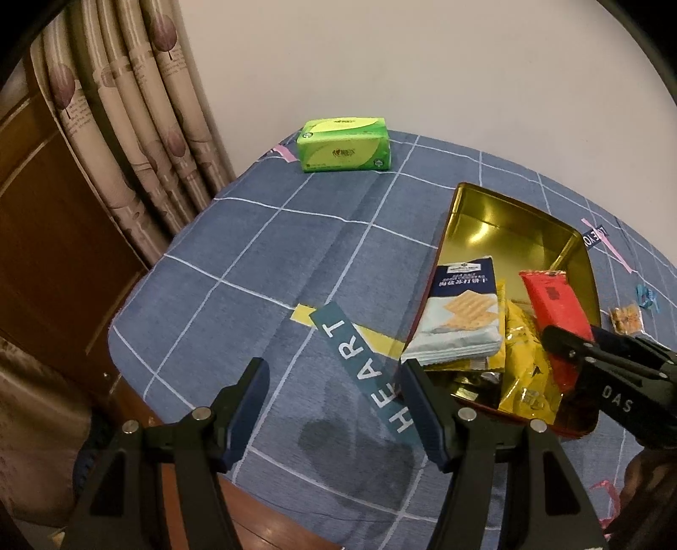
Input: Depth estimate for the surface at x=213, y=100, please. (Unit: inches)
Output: The surface at x=213, y=100 sits about 21 in away.
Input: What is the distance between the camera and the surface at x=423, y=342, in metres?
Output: About 0.14 m from the camera.
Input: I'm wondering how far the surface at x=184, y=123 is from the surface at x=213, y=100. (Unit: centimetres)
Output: 11 cm
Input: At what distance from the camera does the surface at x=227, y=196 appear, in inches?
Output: Roughly 14 in from the viewpoint.
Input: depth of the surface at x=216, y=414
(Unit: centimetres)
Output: About 7 cm.
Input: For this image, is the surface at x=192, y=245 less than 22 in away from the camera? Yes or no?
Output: Yes.
